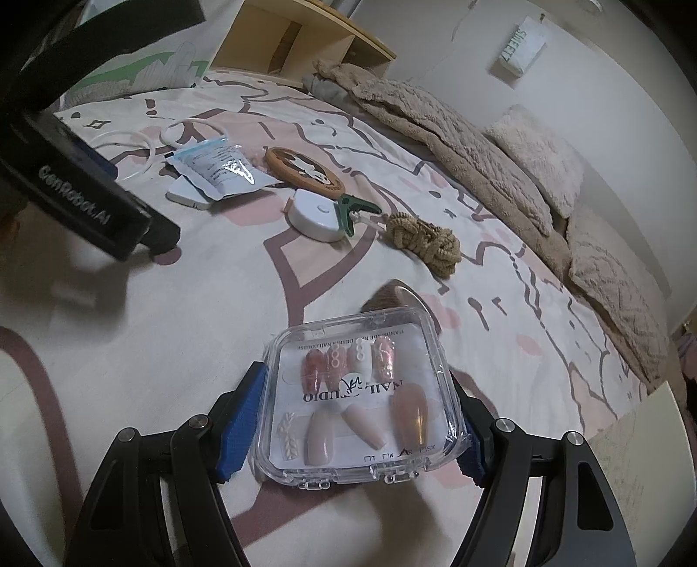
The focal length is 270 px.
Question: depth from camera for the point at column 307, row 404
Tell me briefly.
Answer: Approximately 9.8 cm.

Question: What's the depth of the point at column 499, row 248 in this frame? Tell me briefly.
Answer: The point at column 499, row 248 sits about 37.7 cm away.

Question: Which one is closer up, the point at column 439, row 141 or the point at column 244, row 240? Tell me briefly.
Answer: It looks like the point at column 244, row 240 is nearer.

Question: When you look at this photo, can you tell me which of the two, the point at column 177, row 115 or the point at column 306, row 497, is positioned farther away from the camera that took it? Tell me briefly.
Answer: The point at column 177, row 115 is the more distant one.

